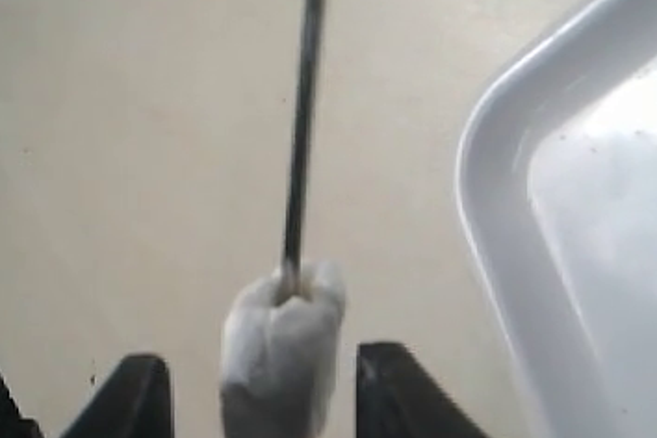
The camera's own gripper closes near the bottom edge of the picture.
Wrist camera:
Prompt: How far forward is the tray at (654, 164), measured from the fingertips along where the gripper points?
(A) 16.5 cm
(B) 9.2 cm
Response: B

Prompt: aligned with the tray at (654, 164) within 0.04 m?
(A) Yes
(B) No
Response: B

